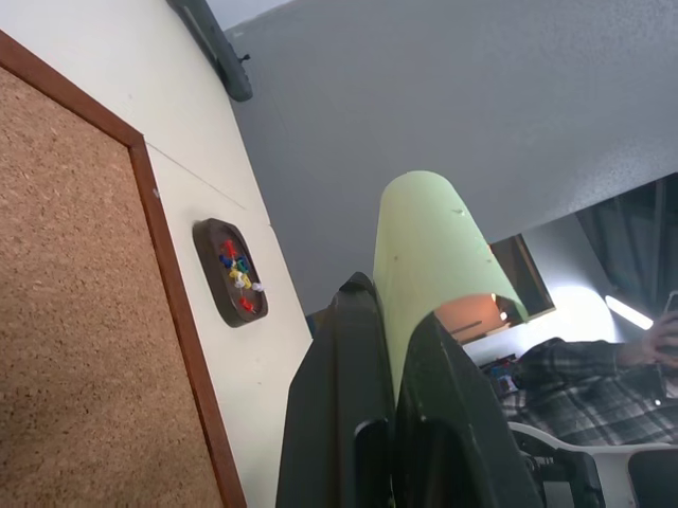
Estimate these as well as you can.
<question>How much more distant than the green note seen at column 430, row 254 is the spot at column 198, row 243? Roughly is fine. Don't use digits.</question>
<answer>Nine inches.</answer>
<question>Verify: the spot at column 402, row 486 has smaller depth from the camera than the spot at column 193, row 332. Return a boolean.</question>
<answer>True</answer>
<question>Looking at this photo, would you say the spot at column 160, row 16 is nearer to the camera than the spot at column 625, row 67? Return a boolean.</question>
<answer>True</answer>
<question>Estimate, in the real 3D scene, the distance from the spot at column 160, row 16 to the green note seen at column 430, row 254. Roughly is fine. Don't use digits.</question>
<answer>Twenty inches.</answer>
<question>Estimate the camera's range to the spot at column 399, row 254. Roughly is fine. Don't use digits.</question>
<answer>Three inches.</answer>
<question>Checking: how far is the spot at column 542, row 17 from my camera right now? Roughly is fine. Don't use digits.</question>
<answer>Twenty-six inches.</answer>
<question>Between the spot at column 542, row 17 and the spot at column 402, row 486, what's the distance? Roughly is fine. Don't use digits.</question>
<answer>Thirty-one inches.</answer>
